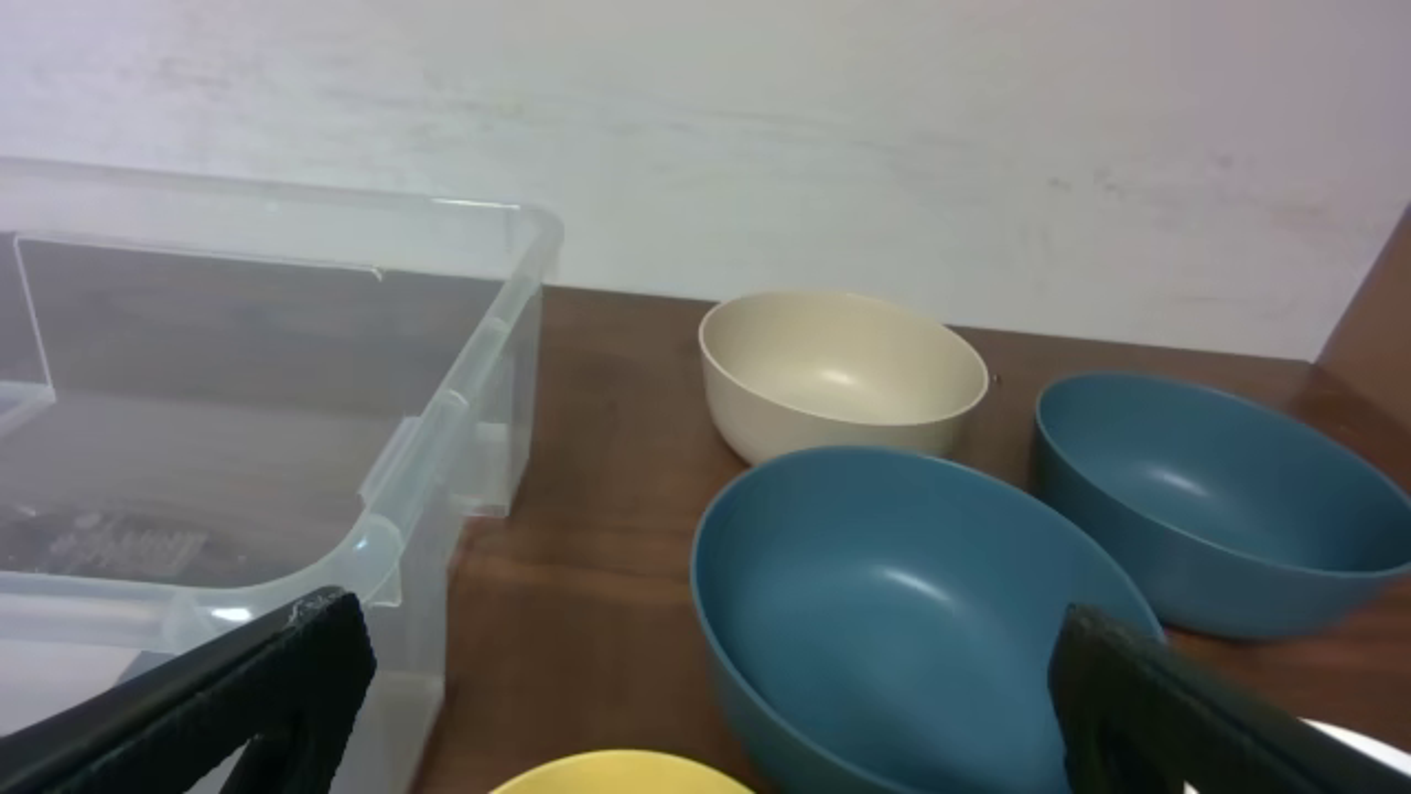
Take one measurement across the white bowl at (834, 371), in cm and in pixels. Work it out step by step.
True size ≈ 16.2 cm
Opposite edges: (706, 380), (983, 367)
Size in pixels = √((983 − 706)² + (380 − 367)²) = 277 px
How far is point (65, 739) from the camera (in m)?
0.061
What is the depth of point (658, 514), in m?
0.375
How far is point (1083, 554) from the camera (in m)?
0.281
